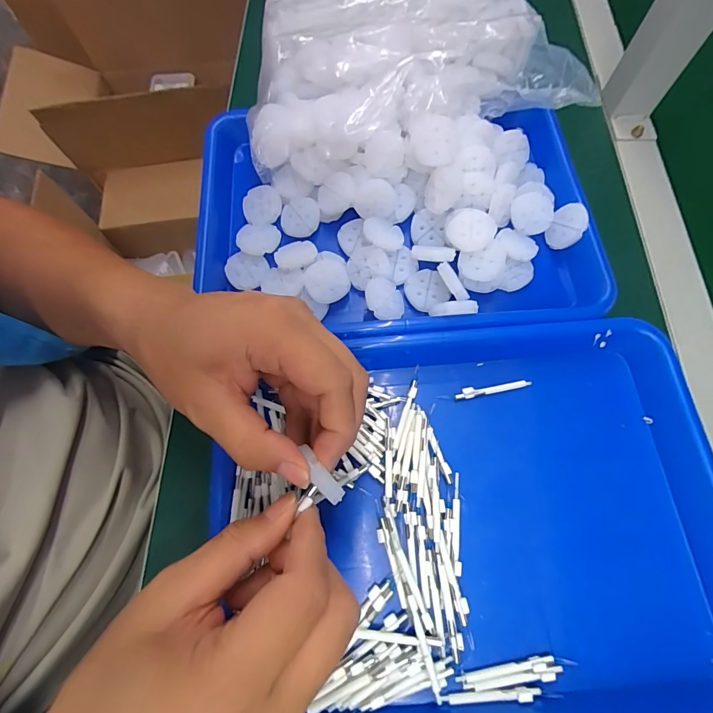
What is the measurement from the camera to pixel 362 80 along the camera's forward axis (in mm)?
322

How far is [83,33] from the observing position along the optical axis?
3.146 feet

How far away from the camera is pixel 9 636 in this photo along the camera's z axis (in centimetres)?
24.7

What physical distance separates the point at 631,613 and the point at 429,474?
0.150 m

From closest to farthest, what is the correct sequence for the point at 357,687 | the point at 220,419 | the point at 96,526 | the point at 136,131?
1. the point at 220,419
2. the point at 357,687
3. the point at 96,526
4. the point at 136,131

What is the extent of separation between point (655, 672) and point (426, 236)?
0.333 meters

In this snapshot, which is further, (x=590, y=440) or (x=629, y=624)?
(x=590, y=440)

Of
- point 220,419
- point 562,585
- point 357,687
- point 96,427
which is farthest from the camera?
point 96,427

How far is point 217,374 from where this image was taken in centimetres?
19.9

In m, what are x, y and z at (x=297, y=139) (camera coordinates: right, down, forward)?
(-0.050, -0.182, 0.327)

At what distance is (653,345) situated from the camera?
28.6 cm

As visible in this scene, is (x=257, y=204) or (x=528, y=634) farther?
(x=257, y=204)

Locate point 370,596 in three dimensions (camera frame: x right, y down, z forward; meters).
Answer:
(0.009, 0.154, 0.249)

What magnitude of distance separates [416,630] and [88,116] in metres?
1.067

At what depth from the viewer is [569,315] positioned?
11.73 inches

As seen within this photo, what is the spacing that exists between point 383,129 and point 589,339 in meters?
0.235

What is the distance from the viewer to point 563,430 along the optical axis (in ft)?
0.967

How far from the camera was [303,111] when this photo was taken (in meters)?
0.336

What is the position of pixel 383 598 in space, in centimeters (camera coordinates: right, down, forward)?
(1.7, 15.4, 24.7)

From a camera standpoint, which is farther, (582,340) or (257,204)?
(257,204)

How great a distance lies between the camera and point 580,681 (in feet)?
0.757

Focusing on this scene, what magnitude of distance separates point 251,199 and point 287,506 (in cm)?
27.7

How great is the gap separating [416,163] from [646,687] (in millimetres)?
397
